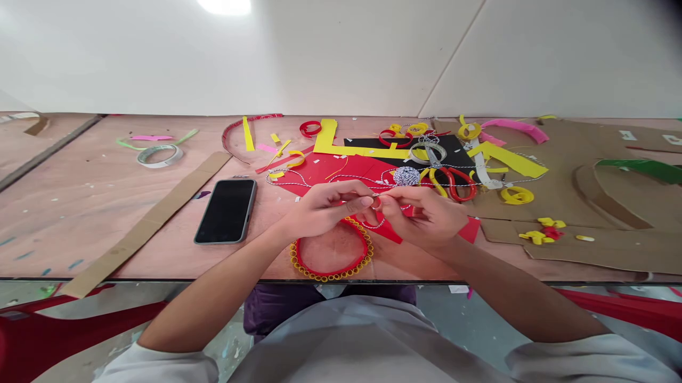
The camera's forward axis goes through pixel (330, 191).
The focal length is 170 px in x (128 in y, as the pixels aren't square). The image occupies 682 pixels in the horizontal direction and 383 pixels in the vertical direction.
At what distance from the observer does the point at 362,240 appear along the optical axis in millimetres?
290

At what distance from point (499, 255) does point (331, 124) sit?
0.536 meters

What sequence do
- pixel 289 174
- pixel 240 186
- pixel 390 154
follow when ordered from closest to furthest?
pixel 240 186, pixel 289 174, pixel 390 154

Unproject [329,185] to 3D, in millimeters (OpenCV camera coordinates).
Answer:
(-1, -9, 194)

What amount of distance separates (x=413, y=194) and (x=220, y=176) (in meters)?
0.397

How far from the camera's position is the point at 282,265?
0.273m

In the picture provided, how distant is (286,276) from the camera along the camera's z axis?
0.264m

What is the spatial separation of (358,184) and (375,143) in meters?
0.312

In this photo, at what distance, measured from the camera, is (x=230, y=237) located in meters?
0.291

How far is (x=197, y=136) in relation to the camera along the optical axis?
1.516ft

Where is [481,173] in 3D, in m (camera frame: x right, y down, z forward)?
(0.326, -0.051, 0.363)

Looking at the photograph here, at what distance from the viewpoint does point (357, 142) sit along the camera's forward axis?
457 millimetres

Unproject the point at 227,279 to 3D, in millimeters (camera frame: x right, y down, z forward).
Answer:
(-121, 139, 199)

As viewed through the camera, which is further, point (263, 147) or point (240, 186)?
point (263, 147)

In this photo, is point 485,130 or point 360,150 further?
point 485,130

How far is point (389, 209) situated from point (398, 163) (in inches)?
10.85

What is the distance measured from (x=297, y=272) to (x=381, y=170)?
31.7cm

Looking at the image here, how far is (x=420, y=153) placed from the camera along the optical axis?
1.397 ft

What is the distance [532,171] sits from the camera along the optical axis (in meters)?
0.396

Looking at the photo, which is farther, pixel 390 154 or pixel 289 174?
pixel 390 154

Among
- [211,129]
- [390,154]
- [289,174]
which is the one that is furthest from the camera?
[211,129]

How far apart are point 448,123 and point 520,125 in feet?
0.620

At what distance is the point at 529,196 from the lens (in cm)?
33.9
